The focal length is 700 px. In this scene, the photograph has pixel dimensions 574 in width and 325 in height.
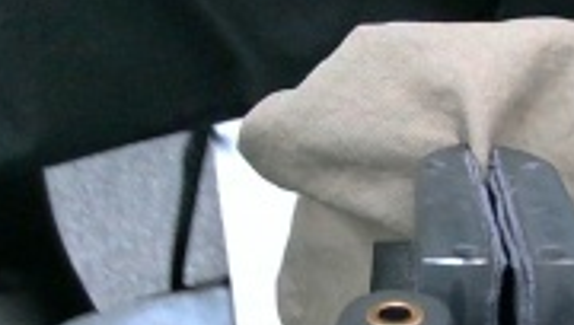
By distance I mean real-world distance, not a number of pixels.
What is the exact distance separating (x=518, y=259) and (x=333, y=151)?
55 millimetres

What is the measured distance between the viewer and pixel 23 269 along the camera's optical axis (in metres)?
0.474

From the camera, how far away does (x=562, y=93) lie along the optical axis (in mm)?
125

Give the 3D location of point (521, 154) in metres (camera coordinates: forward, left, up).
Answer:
(0.102, -0.036, 0.001)

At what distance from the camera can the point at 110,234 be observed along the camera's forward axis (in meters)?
1.178

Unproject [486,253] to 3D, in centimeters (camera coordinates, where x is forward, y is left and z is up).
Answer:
(7.6, -2.3, -1.0)

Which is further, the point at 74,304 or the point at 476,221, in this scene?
the point at 74,304

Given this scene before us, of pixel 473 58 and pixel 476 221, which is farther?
pixel 473 58

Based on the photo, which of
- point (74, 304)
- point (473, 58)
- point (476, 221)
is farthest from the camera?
point (74, 304)

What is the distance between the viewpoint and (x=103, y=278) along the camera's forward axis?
113.8cm

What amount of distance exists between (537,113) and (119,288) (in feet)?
3.482

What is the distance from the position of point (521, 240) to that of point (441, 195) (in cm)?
1.4

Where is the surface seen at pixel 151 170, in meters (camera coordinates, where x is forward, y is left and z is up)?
(1.238, 0.220, -0.013)

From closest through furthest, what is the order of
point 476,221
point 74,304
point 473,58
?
point 476,221 → point 473,58 → point 74,304

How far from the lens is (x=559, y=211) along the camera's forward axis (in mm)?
82

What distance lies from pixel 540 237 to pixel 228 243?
9.22 inches

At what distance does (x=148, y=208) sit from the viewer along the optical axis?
119.3 centimetres

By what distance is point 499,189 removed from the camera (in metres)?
0.093

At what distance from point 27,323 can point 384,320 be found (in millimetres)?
473

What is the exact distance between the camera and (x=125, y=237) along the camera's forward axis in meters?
1.170

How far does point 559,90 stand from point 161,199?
1.105 meters

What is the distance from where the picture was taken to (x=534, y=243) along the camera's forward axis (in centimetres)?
7.6
